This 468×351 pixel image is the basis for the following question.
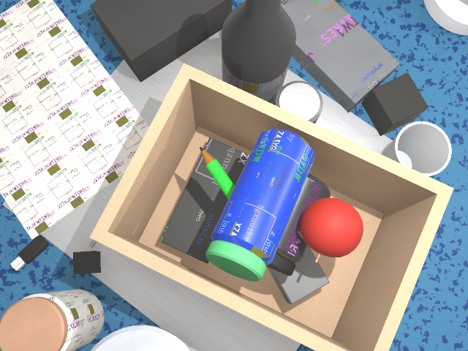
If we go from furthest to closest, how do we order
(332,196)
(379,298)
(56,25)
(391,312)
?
(56,25)
(332,196)
(379,298)
(391,312)

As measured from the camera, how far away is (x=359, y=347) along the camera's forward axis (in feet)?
1.62

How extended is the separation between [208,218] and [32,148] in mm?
261

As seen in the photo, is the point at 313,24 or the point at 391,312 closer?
the point at 391,312

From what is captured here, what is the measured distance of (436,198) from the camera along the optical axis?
481 millimetres

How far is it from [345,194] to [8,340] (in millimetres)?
427

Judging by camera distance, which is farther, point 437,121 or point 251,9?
point 437,121

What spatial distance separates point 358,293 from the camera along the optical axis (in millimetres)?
587

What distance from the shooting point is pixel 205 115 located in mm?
599

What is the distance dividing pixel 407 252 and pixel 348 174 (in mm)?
113

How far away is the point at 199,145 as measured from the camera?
2.165 feet

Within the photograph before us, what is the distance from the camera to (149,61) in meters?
0.64

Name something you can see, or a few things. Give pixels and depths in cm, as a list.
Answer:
- plug (30, 252): 62.1 cm
- jar (52, 322): 47.0 cm

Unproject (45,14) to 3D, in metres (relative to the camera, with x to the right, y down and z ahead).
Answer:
(-0.269, -0.230, 0.697)

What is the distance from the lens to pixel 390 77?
2.254ft

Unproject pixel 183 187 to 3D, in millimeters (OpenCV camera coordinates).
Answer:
(-67, 16, 649)

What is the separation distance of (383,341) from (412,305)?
0.20 metres

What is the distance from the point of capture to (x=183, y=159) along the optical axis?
0.66 meters
